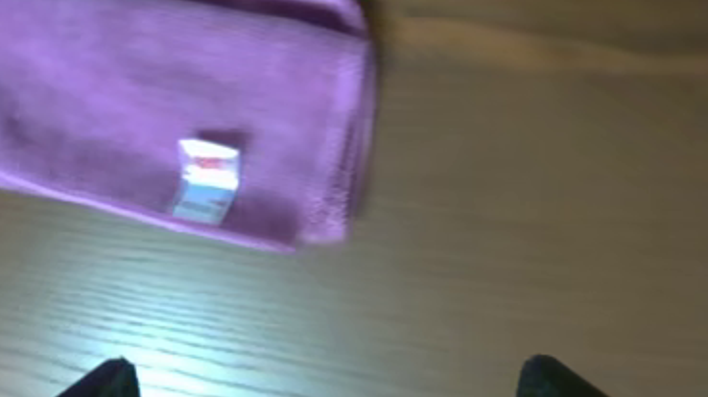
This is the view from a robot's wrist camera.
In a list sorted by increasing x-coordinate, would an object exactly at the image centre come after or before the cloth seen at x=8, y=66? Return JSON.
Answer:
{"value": "after"}
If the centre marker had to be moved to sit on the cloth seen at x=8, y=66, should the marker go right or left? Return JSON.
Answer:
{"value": "left"}
